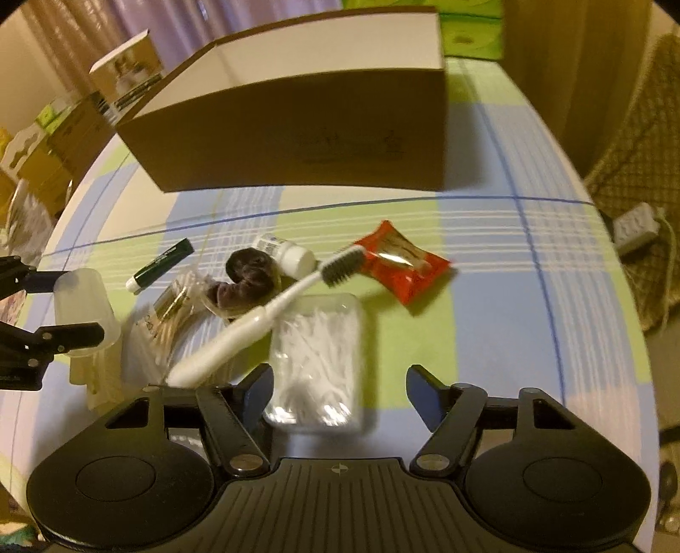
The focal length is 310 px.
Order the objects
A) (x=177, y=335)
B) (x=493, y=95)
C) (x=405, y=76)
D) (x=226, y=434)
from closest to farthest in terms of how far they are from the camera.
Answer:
(x=226, y=434)
(x=405, y=76)
(x=177, y=335)
(x=493, y=95)

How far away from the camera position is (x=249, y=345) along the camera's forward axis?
0.640 feet

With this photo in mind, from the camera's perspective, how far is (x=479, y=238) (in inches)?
8.84

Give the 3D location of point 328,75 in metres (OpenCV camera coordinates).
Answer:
(-0.005, -0.150, 0.181)

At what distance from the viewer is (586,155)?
54.6 centimetres

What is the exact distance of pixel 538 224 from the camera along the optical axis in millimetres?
220

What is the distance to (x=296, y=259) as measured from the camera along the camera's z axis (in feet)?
0.725

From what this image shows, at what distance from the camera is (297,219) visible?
0.268 m

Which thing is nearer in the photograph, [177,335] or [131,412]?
[131,412]

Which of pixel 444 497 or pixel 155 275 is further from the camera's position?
pixel 155 275

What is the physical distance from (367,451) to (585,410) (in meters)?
0.150

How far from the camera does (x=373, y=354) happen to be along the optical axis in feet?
0.651

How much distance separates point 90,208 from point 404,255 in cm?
49.9

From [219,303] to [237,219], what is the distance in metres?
0.114

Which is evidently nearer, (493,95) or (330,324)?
(330,324)

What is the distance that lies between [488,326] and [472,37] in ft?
1.597

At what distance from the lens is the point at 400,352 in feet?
0.644

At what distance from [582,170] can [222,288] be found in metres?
0.848

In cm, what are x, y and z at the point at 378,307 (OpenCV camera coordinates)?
(2.8, 0.9, 21.3)

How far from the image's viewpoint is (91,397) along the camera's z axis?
0.652 ft

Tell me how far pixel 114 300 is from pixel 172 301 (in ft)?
0.416

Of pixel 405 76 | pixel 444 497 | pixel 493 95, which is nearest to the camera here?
pixel 444 497

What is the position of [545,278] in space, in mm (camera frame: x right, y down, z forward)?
(156, -12, 200)
